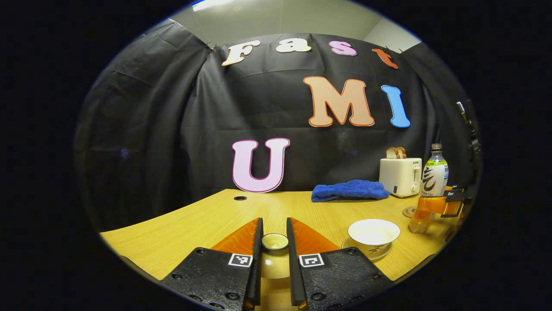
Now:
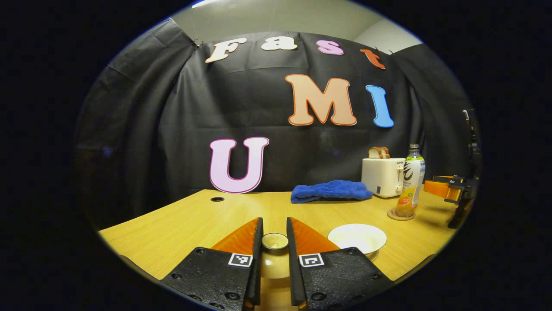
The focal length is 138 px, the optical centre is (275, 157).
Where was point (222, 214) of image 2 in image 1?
[245, 212]
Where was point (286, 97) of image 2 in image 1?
[305, 99]
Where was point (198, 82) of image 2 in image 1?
[217, 85]
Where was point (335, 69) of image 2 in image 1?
[350, 70]
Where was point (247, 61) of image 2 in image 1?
[264, 64]
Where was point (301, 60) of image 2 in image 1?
[316, 62]
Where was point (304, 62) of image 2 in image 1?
[320, 64]
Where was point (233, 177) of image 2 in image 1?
[255, 177]
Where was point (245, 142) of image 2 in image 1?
[266, 143]
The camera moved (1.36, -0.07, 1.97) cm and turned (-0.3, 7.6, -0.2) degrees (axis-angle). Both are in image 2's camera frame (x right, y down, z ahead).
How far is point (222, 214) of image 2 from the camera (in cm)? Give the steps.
In image 1: (245, 212)
Lens distortion: too large to triangulate
Depth by eye ≈ 33.5 cm
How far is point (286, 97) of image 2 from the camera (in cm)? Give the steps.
In image 1: (305, 99)
Lens distortion: too large to triangulate
Depth by eye ≈ 62.0 cm
